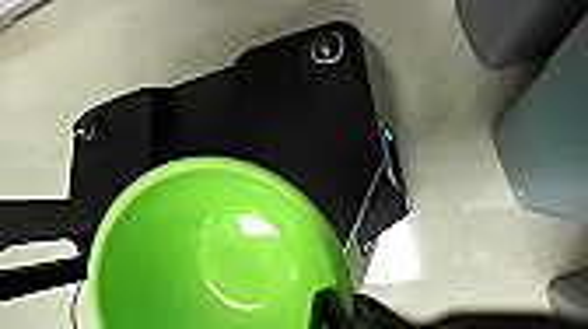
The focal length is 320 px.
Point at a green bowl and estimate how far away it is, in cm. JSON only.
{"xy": [218, 257], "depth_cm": 18.0}
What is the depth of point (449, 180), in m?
0.671
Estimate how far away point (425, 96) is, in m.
0.703
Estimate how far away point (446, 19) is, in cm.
70.9
